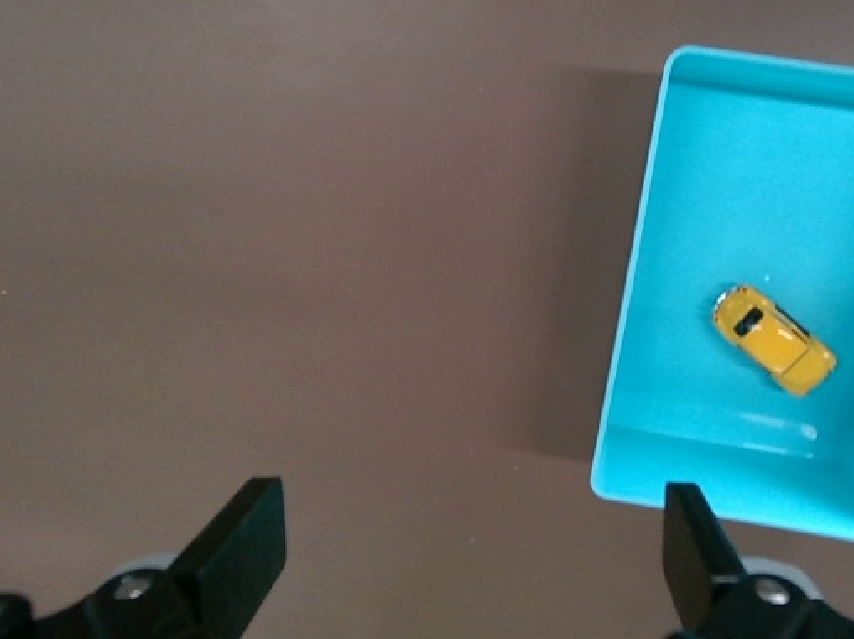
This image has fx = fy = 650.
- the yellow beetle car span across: 0.044 m.
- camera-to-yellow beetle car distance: 0.503 m.
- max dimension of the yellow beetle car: 0.103 m.
